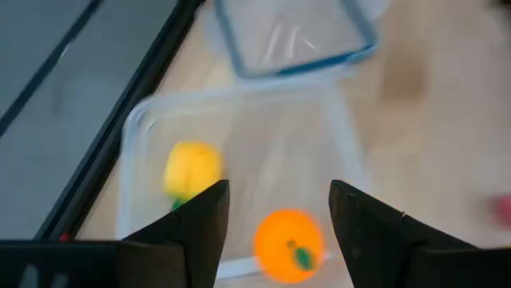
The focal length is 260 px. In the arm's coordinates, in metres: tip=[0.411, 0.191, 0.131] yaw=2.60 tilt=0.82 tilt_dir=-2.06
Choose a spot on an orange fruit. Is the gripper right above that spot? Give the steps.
Orange fruit: pixel (289, 243)
Spot straight below the gripper: (279, 226)
Offset right in the picture ≈ 0.006 m
Offset up in the picture ≈ -0.013 m
Picture right, in the arm's axes = (cos(yaw), sin(yaw)) = (cos(2.60), sin(2.60)) = (-0.857, 0.516)
Picture up, in the arm's axes = (-sin(yaw), cos(yaw)) = (-0.516, -0.857)
Move = offset right × picture right + offset up × picture up = 0.006 × (-0.857, 0.516) + (-0.013) × (-0.516, -0.857) = (0.002, 0.014) m
New position = tip + move = (0.411, 0.191) + (0.002, 0.014) = (0.413, 0.205) m
Distance to move = √(0.002² + 0.014²) = 0.014 m
Lined up (within 0.02 m)? 0.014 < 0.02, so yes
